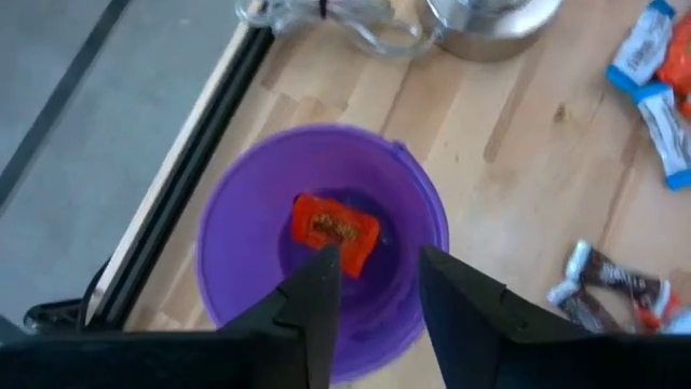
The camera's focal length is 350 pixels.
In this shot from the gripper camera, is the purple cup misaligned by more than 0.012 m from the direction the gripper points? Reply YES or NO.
YES
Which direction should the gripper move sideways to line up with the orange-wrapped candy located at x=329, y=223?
left
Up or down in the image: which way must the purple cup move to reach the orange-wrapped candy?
down
